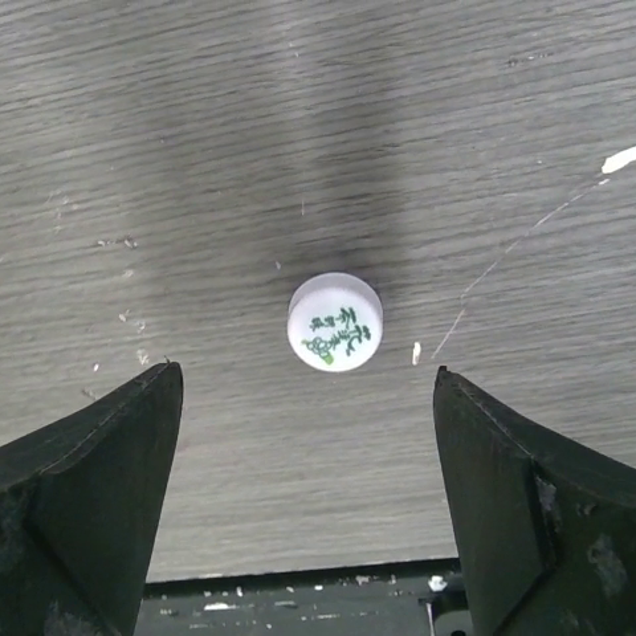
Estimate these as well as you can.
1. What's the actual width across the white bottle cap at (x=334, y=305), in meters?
0.028
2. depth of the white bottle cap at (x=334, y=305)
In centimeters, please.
17.3
